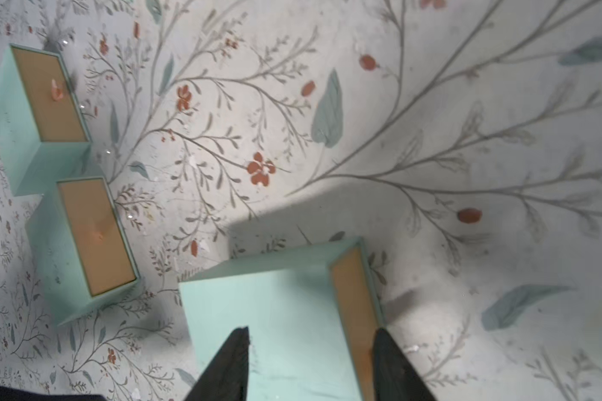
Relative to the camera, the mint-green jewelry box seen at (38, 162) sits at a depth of 10in.
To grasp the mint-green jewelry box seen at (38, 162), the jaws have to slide left.
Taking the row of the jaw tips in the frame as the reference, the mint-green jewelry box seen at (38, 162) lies above it.
